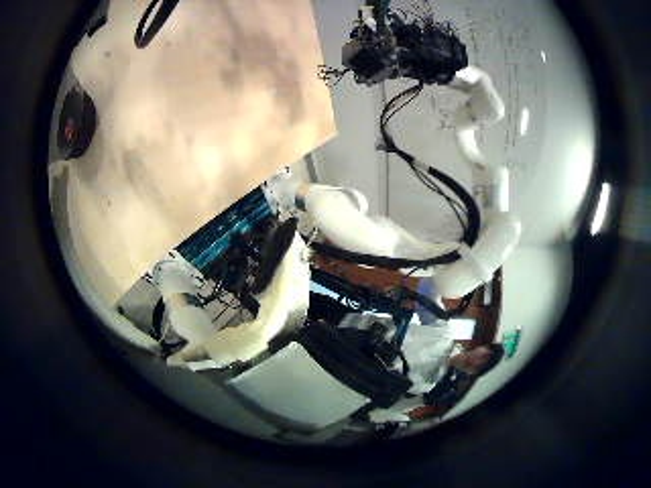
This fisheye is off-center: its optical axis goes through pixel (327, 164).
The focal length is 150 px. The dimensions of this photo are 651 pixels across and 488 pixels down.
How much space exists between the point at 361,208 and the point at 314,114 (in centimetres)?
41.6

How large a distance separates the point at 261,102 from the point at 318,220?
1.171 ft

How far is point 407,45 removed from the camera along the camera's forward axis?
19.9 centimetres

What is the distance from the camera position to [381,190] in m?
1.301

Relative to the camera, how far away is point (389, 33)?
174 mm

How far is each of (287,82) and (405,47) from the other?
393 mm

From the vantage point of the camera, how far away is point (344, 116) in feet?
3.817

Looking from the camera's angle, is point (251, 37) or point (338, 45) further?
point (338, 45)

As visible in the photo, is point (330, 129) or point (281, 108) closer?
point (281, 108)

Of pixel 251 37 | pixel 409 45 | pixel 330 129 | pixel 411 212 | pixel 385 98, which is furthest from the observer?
pixel 411 212

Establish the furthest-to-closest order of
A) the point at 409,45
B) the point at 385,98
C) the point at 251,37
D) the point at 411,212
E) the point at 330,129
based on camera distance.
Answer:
the point at 411,212 > the point at 385,98 > the point at 330,129 > the point at 251,37 > the point at 409,45

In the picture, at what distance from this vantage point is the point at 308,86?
56.2cm

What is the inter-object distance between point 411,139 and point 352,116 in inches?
18.06

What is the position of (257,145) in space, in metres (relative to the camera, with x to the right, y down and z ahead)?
(-0.200, -0.056, 0.413)

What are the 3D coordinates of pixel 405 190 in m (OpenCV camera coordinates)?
(0.640, 0.205, 1.171)

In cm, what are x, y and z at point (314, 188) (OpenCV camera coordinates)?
(-3.8, 6.6, 43.7)

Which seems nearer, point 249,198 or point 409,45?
point 409,45

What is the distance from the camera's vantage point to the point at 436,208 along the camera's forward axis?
1079 millimetres

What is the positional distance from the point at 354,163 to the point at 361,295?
38.58 inches

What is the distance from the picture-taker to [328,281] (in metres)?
0.667

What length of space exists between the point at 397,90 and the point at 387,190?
2.626 feet

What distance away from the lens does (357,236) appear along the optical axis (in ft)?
0.907

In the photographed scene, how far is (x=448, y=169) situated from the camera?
910mm
